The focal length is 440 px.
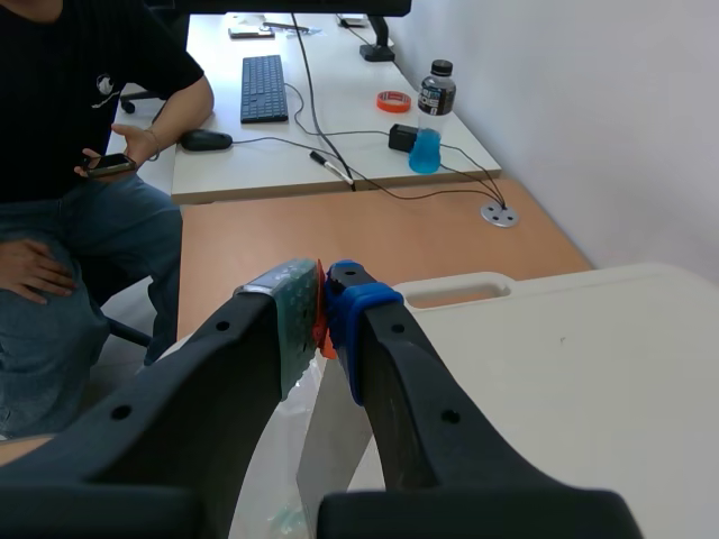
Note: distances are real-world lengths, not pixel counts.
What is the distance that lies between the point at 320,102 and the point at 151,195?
480 millimetres

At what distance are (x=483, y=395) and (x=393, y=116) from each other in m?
0.911

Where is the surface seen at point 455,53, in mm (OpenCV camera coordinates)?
(233, -557, 1140)

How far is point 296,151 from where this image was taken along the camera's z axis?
958mm

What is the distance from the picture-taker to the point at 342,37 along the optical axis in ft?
4.958

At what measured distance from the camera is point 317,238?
2.517 ft

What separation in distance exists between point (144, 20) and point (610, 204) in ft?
3.131

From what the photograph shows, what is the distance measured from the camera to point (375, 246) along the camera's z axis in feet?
2.498

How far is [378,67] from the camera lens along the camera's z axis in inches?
52.66

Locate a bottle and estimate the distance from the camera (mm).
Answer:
(429, 133), 894 mm

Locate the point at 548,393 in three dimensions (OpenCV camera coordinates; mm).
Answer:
(140, 98, 337)

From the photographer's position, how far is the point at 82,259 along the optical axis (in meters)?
1.024

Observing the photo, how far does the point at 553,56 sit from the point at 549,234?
1.067 feet

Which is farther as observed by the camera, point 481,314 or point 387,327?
point 481,314

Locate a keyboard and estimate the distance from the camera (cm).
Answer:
(263, 88), 114.6 cm

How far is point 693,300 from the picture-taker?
418 mm

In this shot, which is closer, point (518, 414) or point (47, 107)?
point (518, 414)

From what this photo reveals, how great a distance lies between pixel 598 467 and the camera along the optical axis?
0.298m

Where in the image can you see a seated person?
(66, 167)

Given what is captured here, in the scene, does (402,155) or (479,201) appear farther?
(402,155)
